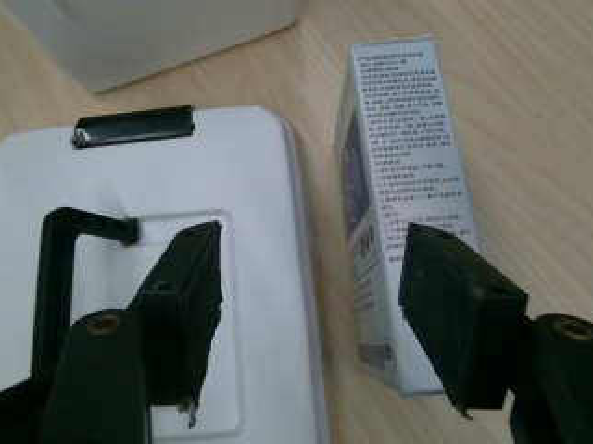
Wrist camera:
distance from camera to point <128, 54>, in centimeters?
~23.2 centimeters

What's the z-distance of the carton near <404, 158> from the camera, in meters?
~0.154 meters

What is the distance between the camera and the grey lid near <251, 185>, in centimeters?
~21.4 centimeters

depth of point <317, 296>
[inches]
~9.0 inches

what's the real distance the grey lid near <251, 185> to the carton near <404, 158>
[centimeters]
~8.9 centimeters

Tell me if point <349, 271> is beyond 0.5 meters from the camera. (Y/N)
N

